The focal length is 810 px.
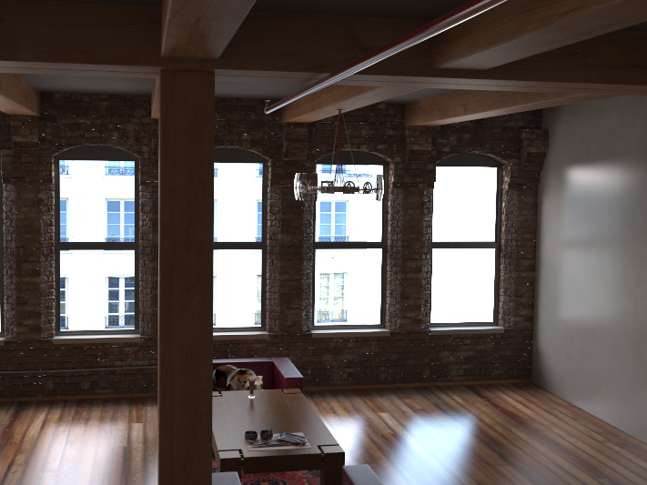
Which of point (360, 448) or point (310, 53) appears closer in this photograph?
point (310, 53)

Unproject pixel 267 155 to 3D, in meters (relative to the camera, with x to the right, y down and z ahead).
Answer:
(-0.64, -1.00, 9.17)

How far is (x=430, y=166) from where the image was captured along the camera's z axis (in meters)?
9.61

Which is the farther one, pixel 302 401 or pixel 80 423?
pixel 80 423

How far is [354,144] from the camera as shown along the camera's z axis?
9385 millimetres

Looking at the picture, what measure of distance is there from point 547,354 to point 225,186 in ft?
14.2

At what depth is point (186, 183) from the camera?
432 centimetres

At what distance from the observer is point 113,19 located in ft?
13.3

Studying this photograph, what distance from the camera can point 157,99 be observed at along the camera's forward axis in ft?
21.0

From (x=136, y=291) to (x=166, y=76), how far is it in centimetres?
529

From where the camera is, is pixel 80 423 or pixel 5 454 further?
pixel 80 423

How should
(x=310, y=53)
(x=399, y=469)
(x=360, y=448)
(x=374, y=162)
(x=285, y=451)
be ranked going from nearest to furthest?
(x=310, y=53) → (x=285, y=451) → (x=399, y=469) → (x=360, y=448) → (x=374, y=162)

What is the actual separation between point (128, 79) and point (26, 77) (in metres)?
0.93

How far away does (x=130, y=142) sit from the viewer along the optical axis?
8820 millimetres

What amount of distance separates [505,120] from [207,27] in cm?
708

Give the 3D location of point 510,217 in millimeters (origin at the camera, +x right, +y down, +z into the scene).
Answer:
(2298, -315, 9976)

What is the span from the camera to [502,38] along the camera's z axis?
3.56 metres

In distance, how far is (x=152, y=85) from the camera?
763cm

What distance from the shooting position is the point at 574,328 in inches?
361

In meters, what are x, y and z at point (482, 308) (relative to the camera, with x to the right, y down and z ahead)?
(1.98, 0.81, 10.14)

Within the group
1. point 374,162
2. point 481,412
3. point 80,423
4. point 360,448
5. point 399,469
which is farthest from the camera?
point 374,162

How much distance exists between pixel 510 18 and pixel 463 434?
5421 millimetres

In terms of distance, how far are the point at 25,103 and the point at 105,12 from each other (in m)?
3.80
